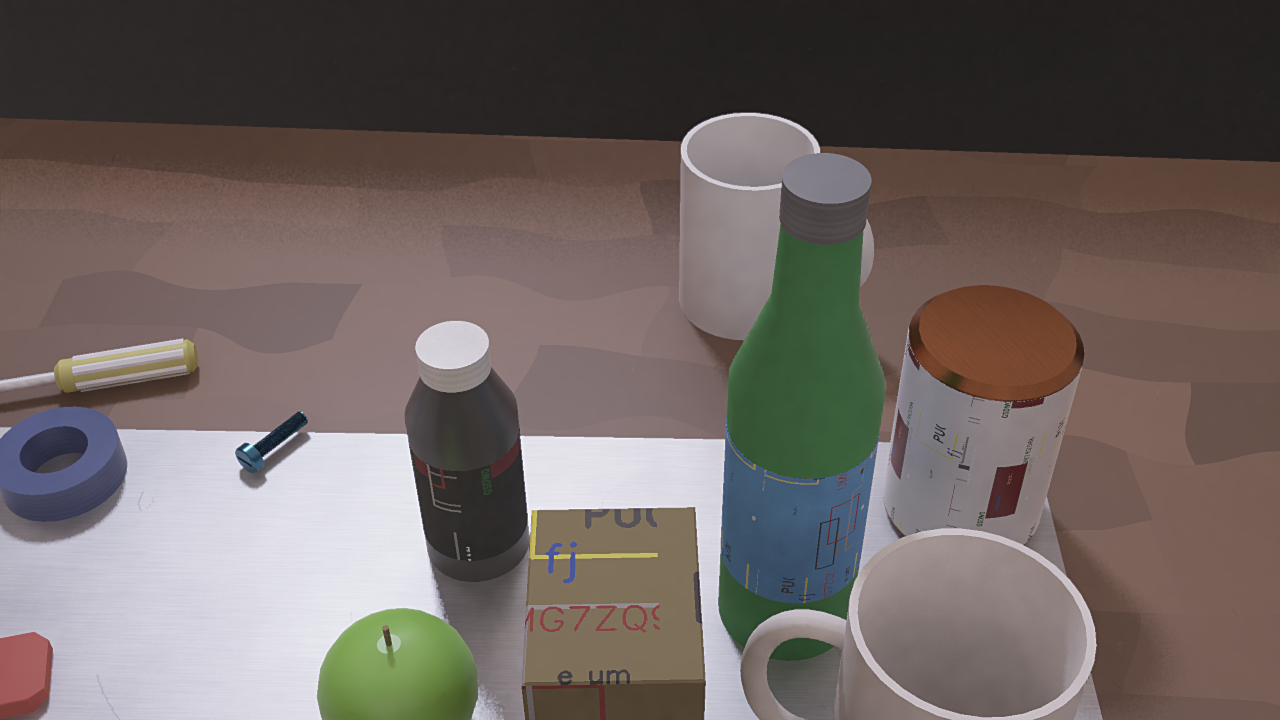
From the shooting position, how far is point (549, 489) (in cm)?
67.5

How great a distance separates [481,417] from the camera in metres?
0.57

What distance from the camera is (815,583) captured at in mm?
565

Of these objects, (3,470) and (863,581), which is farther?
(3,470)

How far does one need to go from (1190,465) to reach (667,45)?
539mm

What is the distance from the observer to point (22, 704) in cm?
57.7

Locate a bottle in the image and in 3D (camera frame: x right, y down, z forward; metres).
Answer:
(466, 456), at (-0.073, 0.040, 0.578)

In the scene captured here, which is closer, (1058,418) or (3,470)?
(1058,418)

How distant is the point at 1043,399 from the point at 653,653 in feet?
0.71

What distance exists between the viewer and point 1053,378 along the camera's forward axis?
0.57m

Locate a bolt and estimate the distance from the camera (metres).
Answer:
(268, 443), 0.686 metres

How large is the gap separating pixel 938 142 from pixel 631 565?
2.326 ft

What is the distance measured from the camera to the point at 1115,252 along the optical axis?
81.3 centimetres

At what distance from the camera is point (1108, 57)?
3.408ft

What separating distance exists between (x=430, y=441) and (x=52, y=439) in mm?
233

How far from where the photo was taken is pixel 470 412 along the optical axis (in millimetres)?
572

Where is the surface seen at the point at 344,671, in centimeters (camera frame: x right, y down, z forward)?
(-11.4, 12.0, 53.2)

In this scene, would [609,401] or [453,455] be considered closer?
[453,455]

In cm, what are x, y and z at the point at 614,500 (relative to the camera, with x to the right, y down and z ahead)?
(-1.2, 6.8, 66.9)
